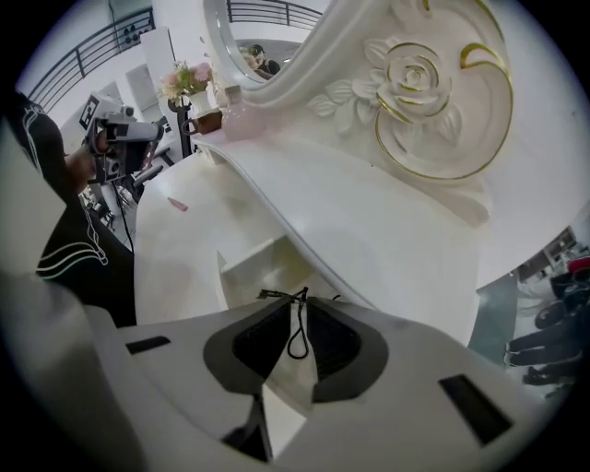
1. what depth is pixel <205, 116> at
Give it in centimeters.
29.5
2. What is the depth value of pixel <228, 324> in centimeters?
6.4
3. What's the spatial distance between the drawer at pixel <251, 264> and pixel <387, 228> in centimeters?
12.3
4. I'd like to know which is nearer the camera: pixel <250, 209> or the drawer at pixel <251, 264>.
drawer at pixel <251, 264>
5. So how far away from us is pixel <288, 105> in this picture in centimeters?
17.3
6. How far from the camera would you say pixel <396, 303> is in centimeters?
7.0
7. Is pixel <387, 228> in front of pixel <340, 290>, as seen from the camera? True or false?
false
